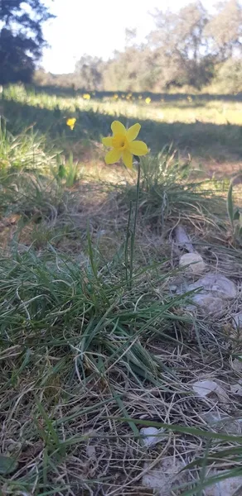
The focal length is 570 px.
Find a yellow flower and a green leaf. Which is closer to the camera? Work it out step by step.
Yellow flower: pixel (123, 144), depth ≈ 50.3 cm
Green leaf: pixel (230, 203), depth ≈ 71.2 cm
Comparison: 50.3 < 71.2
Answer: yellow flower
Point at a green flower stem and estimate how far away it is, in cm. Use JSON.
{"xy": [134, 226], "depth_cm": 50.6}
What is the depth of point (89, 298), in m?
0.51
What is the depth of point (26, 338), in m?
0.48
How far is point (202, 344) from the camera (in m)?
0.52
